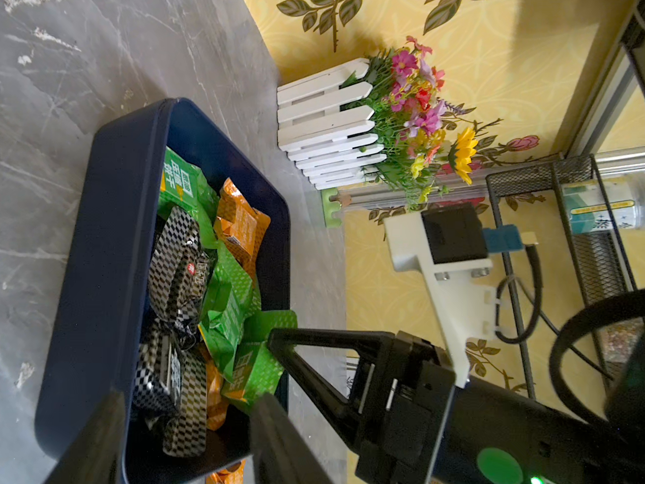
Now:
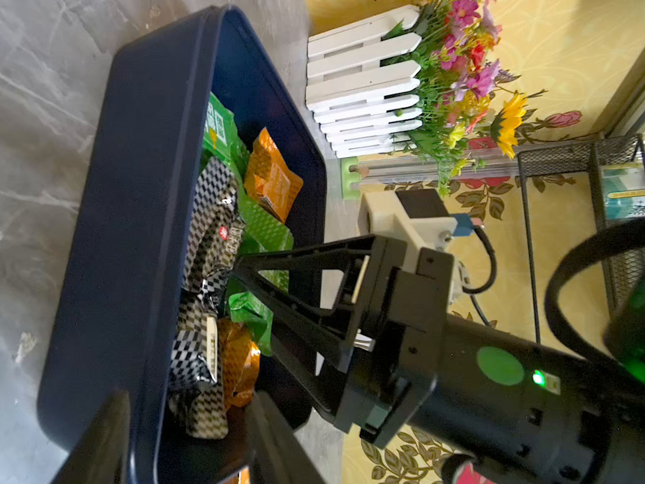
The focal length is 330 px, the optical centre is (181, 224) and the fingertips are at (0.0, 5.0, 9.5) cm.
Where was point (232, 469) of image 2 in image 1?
[206, 475]
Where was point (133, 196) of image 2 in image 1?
[108, 249]
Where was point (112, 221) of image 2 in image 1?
[92, 270]
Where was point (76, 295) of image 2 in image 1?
[65, 329]
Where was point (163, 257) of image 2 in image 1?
[128, 303]
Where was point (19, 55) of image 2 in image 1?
[19, 147]
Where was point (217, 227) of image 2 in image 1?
[185, 265]
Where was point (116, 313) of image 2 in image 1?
[95, 342]
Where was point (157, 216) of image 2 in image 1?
[124, 264]
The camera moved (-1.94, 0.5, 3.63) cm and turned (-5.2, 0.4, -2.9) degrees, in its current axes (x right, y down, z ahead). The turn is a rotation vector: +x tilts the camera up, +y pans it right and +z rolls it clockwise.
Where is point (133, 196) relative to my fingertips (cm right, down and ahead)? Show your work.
In image 1: (108, 249)
Lens distortion: small
Without the rotation = (108, 249) rotated by (5.2, -0.4, 2.9) degrees = (105, 215)
Parallax in x = 105 - 133 = -28 px
Pixels from centre = 105 - 181 = -76 px
Depth = (focal length × move right - pixels from centre × move ahead) / parallax = (330 × (-1.94) - (-76) × 3.63) / (-28) = (-640.2 - (-275.88)) / (-28) = -364.32 / (-28) = 13.0 cm
Right of the camera = (x - centre x) × depth / focal length = (133 - 181) × 13.0 / 330 = -1.9 cm
Down from the camera = (y - centre y) × depth / focal length = (196 - 224) × 13.0 / 330 = -1.1 cm
From the fingertips = (right, down, depth) - fingertips = (-1.9, -1.1, 13.0) - (0.0, 5.0, 9.5) = (-1.9, -6.1, 3.5) cm
Between the fingers? no
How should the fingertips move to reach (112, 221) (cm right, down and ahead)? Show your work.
In image 1: (92, 270)
Lens distortion: small
Without the rotation = (92, 270) rotated by (5.2, -0.4, 2.9) degrees = (89, 235)
Parallax in x = 89 - 112 = -23 px
Pixels from centre = 89 - 181 = -92 px
Depth = (focal length × move right - pixels from centre × move ahead) / parallax = (330 × (-1.94) - (-92) × 3.63) / (-23) = (-640.2 - (-333.96)) / (-23) = -306.24 / (-23) = 13.3 cm
Right of the camera = (x - centre x) × depth / focal length = (112 - 181) × 13.3 / 330 = -2.8 cm
Down from the camera = (y - centre y) × depth / focal length = (221 - 224) × 13.3 / 330 = -0.1 cm
From the fingertips = (right, down, depth) - fingertips = (-2.8, -0.1, 13.3) - (0.0, 5.0, 9.5) = (-2.8, -5.1, 3.8) cm
Between the fingers? no
